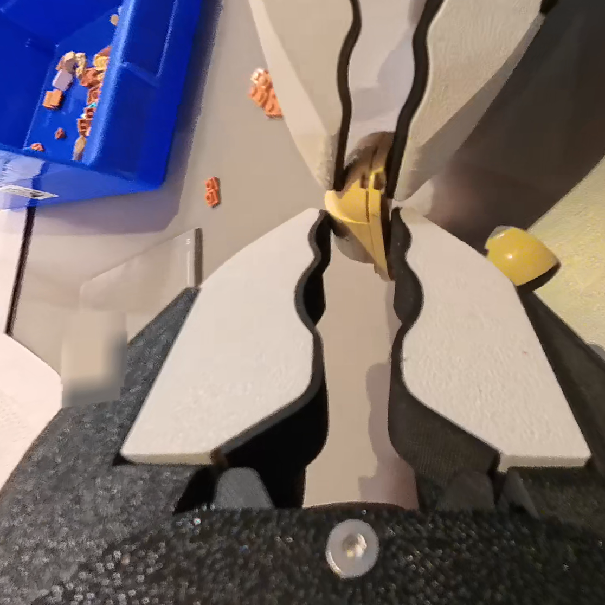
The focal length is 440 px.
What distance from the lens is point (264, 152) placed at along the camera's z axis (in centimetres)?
23.0

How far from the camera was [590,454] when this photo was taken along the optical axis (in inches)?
2.39

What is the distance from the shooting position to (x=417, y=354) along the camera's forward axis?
7.8 centimetres

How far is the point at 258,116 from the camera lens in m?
0.237

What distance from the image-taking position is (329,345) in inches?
7.30

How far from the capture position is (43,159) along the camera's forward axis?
0.229m

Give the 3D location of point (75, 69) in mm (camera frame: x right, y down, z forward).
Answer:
(-208, -222, 417)

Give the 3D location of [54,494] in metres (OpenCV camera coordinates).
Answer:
(-0.031, 0.024, 0.066)

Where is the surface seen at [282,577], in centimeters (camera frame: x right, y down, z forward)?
(-0.1, 2.9, 5.1)

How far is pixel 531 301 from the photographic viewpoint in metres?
0.086

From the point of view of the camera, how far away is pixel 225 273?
10.1 centimetres

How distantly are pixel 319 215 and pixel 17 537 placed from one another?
86 millimetres

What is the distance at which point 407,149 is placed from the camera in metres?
0.102
